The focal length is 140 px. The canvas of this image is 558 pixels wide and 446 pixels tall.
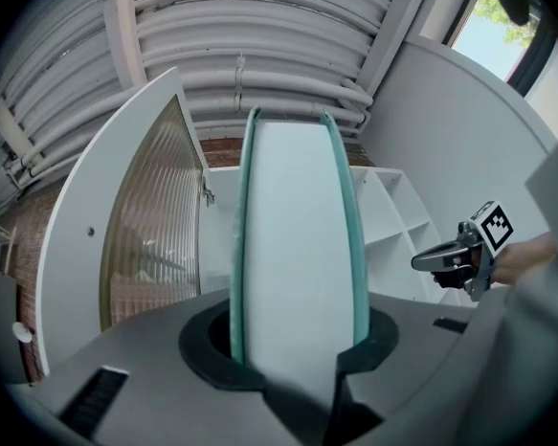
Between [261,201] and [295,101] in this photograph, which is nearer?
[261,201]

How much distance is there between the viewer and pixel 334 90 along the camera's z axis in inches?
27.11

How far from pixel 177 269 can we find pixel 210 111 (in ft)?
3.141

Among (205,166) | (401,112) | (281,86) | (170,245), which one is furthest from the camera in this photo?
(401,112)

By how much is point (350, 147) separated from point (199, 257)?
1479 millimetres

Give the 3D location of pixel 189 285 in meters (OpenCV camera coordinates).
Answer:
(-0.153, 0.109, 0.220)

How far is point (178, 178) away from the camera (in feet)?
0.756

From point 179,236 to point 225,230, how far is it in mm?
380

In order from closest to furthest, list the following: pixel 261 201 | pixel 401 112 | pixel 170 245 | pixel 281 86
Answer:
pixel 261 201 → pixel 170 245 → pixel 281 86 → pixel 401 112

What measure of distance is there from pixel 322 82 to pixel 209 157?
2.906ft

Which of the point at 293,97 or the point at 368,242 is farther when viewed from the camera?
the point at 293,97

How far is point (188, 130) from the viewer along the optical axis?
26.0 cm

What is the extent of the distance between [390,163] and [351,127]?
1.507 ft

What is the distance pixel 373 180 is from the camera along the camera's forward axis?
0.567 metres

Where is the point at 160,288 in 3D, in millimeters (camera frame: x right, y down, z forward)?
(-144, 81, 142)

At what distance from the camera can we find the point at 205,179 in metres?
0.382

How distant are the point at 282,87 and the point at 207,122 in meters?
0.535

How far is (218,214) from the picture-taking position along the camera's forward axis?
60.1 centimetres

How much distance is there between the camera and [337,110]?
834mm

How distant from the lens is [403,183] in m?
0.648

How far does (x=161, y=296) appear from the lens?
0.457ft

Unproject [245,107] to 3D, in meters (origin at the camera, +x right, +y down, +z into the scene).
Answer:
(-0.219, -0.720, 0.746)

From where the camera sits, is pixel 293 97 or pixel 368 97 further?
pixel 293 97
